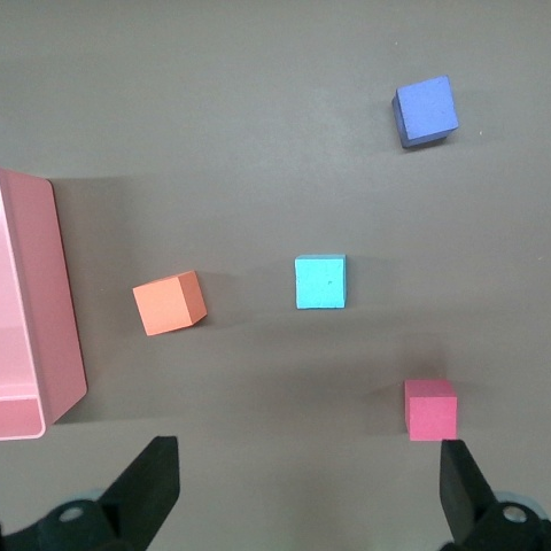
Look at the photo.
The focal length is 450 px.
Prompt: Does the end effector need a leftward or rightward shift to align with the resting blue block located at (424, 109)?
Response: Right

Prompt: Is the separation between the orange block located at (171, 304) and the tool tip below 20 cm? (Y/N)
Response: N

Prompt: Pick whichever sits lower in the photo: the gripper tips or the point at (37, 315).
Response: The gripper tips

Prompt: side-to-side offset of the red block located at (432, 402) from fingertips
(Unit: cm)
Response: Right 12 cm

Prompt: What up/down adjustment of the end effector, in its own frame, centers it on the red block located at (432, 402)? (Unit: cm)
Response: Down 12 cm

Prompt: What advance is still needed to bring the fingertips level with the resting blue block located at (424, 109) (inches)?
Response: 14 in

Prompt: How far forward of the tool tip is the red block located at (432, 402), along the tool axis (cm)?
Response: 38 cm

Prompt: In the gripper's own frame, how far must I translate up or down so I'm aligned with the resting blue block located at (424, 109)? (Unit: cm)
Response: Up 23 cm

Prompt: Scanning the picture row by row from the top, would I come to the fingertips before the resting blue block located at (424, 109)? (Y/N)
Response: N

